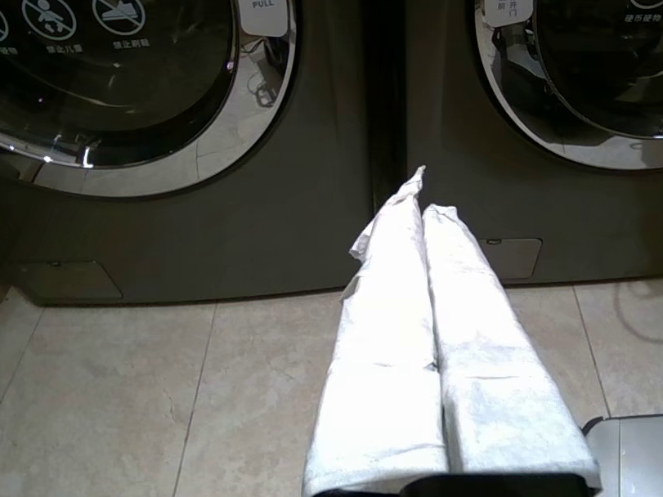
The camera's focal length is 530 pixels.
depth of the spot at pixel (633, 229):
33.5in
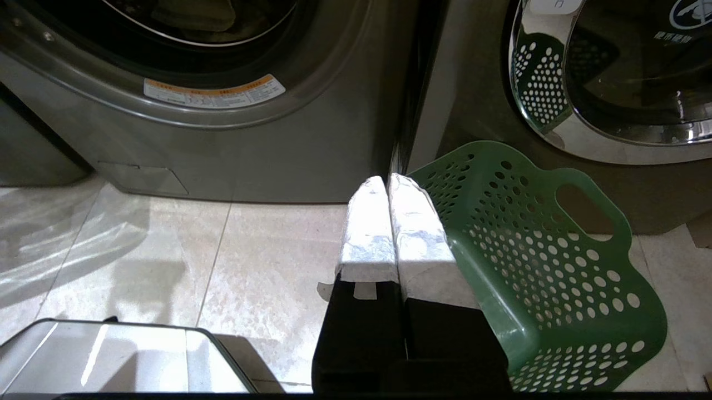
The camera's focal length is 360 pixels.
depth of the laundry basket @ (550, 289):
26.6in
